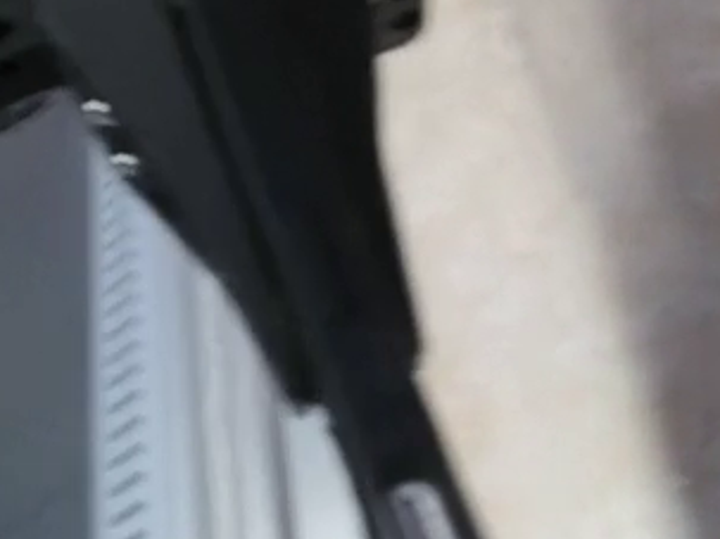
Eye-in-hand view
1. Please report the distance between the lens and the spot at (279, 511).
33.6cm.
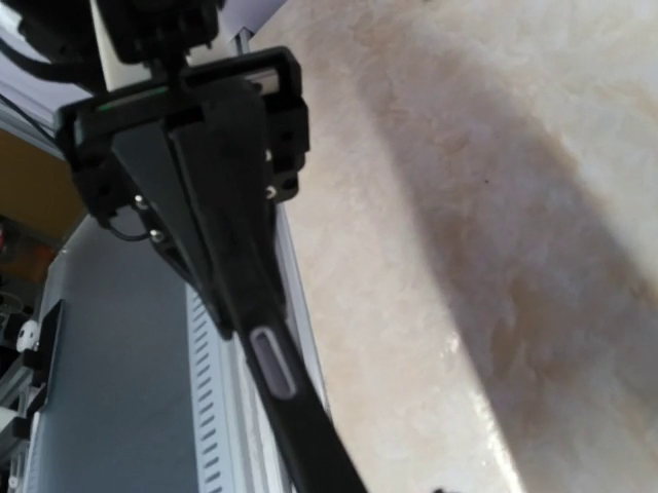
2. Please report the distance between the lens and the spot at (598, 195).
23.4cm.
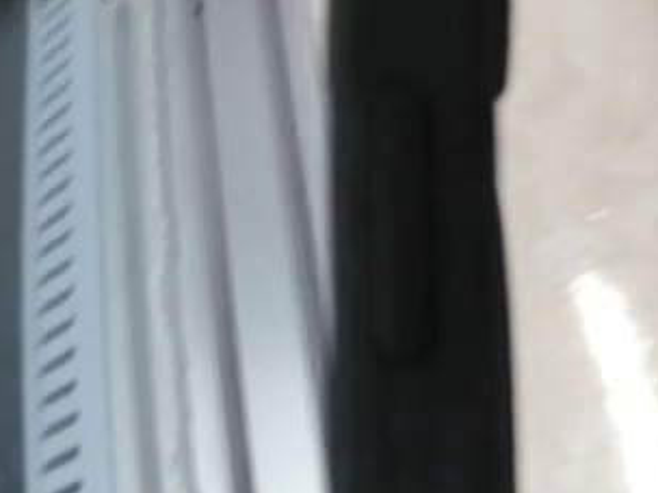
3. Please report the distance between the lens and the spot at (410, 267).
7.3cm.
